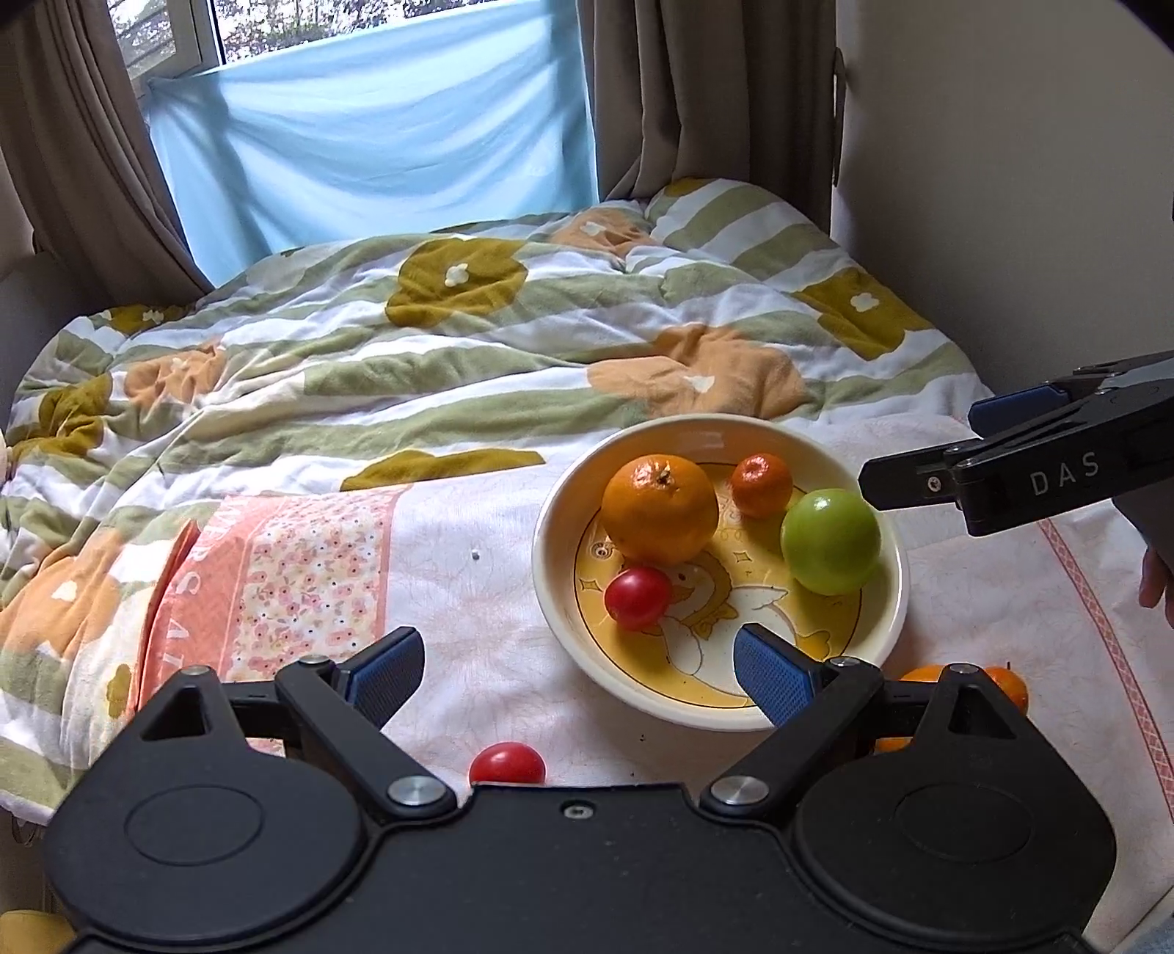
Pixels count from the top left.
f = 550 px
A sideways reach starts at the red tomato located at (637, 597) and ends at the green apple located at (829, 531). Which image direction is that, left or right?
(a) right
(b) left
a
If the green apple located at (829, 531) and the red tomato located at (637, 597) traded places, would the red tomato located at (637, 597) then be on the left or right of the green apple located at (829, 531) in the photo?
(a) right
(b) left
a
